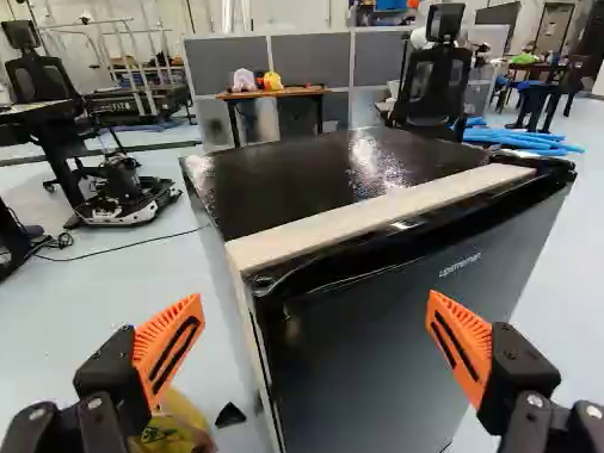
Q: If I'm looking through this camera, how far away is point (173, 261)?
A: Depth: 1.578 m.
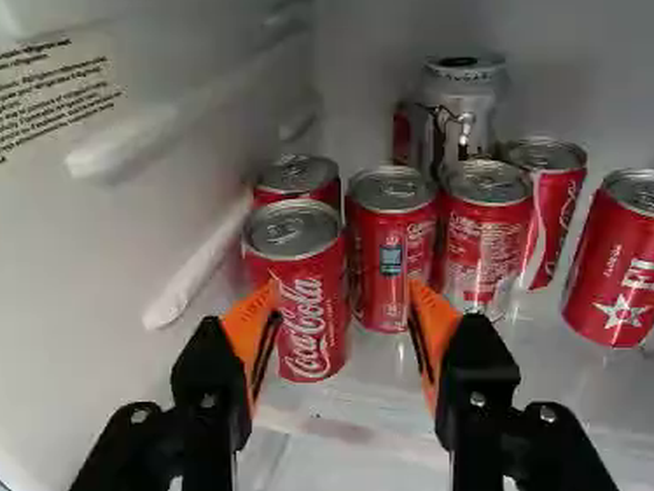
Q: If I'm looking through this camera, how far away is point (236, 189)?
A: Depth: 0.274 m.
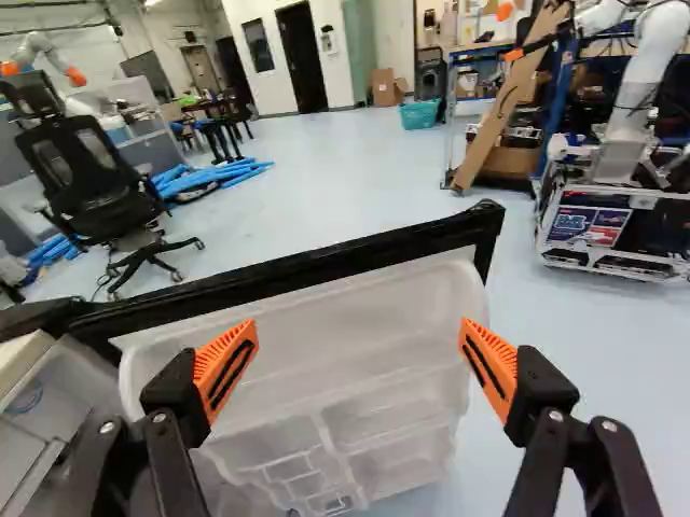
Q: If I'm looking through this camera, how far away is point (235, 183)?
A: Depth: 3.042 m.
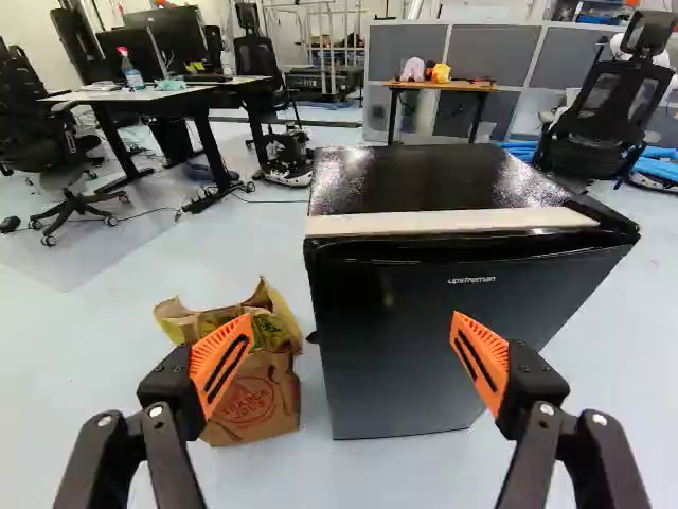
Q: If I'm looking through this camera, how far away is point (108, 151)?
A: Depth: 2.850 m.
